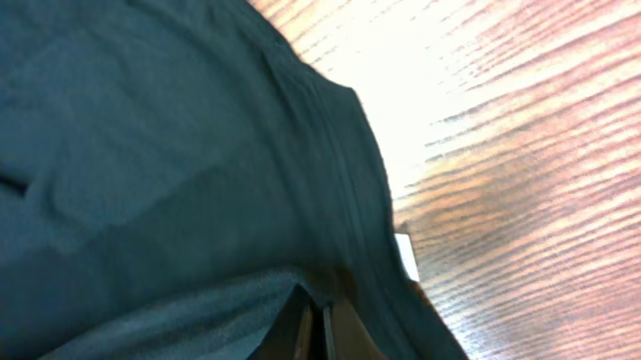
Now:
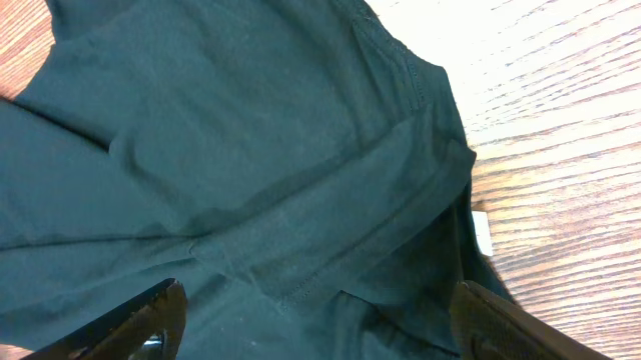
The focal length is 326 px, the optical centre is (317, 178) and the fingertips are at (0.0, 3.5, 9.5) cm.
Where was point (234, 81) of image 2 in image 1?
[153, 115]
